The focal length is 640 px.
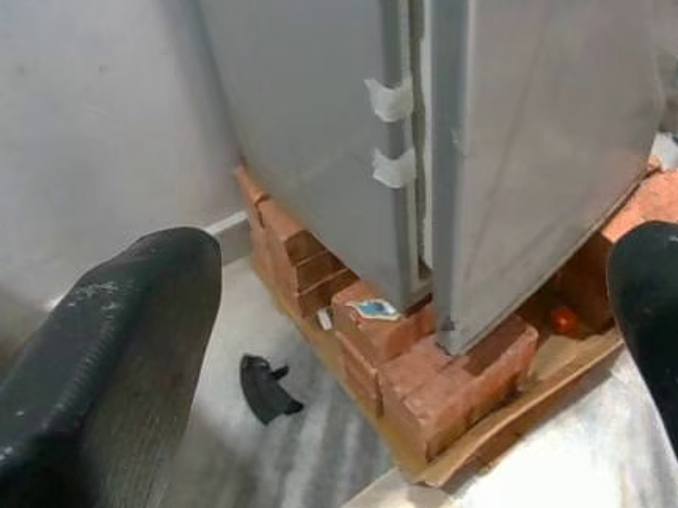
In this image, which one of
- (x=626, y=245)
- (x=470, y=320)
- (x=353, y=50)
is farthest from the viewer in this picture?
(x=470, y=320)

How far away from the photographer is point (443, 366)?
0.813 m

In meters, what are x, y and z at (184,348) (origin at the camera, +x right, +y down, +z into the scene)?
(-0.020, 0.012, 0.086)

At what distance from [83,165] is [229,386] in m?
0.375

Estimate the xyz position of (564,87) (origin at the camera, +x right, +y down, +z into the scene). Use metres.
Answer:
(0.202, -0.150, 0.560)

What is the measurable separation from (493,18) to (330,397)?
25.17 inches

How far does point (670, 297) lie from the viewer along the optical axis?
8.1cm

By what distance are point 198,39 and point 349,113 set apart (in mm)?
384

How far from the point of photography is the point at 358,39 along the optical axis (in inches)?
20.46

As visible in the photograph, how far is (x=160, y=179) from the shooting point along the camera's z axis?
971 millimetres

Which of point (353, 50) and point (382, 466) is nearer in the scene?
point (353, 50)

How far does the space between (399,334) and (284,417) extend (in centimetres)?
23.5

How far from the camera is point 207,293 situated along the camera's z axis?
0.098 metres

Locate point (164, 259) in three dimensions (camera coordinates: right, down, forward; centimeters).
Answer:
(-2.2, 0.1, 8.4)

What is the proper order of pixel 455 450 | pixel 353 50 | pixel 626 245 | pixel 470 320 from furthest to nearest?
pixel 455 450, pixel 470 320, pixel 353 50, pixel 626 245

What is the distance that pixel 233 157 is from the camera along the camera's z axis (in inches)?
40.06

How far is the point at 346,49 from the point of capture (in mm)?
545

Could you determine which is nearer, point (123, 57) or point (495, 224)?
point (495, 224)

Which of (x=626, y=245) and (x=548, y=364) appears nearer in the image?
(x=626, y=245)

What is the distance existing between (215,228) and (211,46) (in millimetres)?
316

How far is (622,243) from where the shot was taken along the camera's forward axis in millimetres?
100

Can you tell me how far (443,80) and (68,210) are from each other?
64.6cm

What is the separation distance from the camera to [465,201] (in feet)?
1.785
